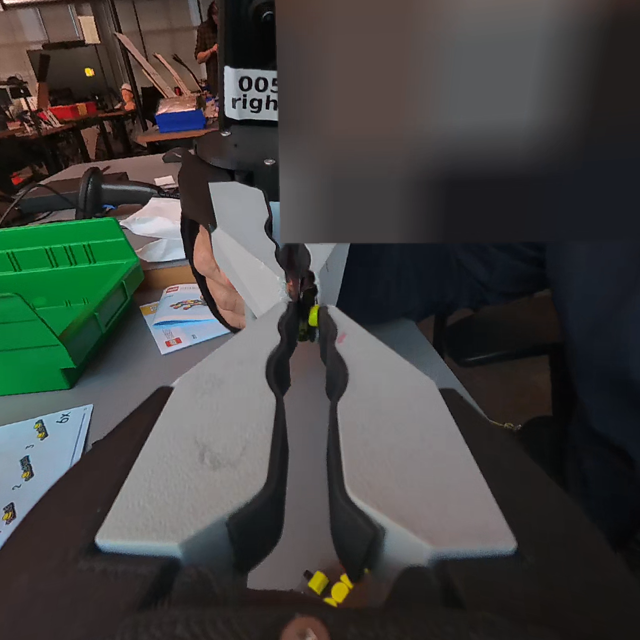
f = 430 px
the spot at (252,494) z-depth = 7.0 cm
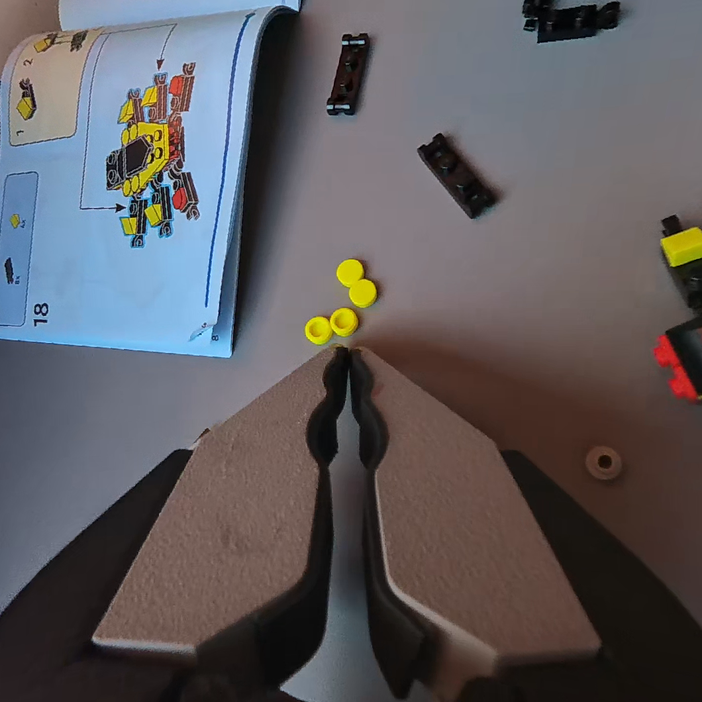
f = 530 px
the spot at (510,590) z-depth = 6.8 cm
